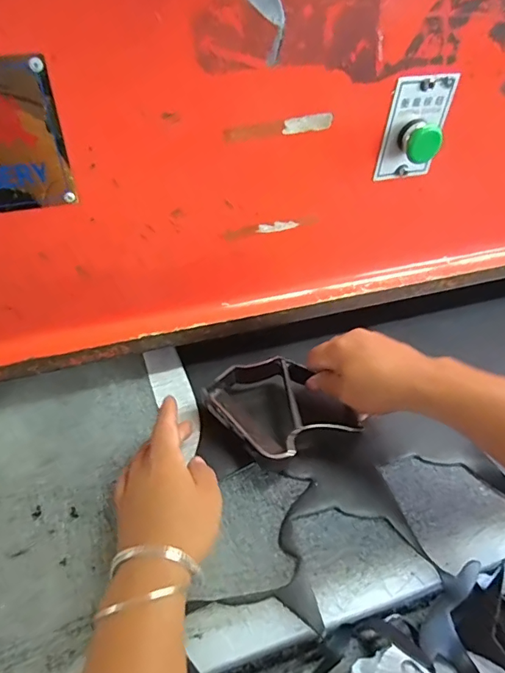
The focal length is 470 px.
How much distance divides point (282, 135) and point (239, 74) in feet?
0.217

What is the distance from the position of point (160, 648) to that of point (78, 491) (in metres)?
0.180

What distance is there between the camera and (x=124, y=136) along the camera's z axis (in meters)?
0.347

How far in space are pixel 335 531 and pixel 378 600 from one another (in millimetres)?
60

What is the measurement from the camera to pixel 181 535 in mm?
336

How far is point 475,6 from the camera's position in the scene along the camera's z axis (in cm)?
36.1

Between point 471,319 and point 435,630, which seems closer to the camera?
point 435,630

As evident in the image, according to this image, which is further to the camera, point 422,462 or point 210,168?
point 422,462

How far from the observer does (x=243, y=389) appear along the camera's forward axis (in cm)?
50.9

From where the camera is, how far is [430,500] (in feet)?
1.429

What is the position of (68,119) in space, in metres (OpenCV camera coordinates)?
(-0.127, -0.150, 0.325)

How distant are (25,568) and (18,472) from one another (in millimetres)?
89

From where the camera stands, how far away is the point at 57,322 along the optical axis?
432 millimetres

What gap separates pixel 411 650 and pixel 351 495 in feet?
0.406

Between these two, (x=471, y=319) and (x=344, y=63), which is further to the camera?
(x=471, y=319)

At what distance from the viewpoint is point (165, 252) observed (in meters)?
0.430

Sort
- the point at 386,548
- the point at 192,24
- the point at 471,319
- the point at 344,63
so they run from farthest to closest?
the point at 471,319 → the point at 386,548 → the point at 344,63 → the point at 192,24

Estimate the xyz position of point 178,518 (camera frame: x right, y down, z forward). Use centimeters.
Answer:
(-5.4, 13.2, 34.0)

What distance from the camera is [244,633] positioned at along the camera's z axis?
0.355 metres

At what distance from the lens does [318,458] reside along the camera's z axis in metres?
0.458

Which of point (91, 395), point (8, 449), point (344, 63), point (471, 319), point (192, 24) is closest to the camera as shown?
point (192, 24)

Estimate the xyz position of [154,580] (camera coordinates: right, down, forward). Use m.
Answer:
(-0.064, 0.159, 0.307)

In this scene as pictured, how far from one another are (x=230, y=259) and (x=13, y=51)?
0.234 meters
